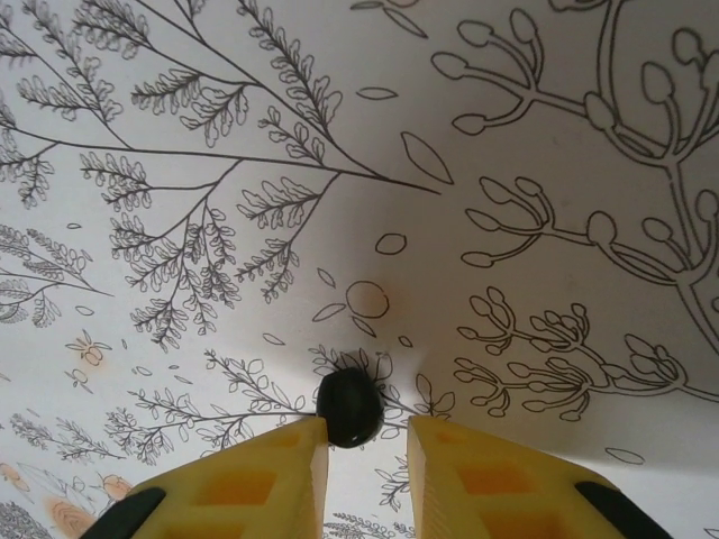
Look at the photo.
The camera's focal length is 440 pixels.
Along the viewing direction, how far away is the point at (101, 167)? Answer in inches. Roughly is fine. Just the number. 4
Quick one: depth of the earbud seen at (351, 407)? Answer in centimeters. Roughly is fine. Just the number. 10
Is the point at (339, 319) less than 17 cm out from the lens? yes
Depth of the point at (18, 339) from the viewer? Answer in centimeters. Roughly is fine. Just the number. 14
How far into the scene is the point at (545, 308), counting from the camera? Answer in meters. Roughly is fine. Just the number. 0.08
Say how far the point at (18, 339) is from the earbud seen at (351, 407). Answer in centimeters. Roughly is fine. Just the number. 12
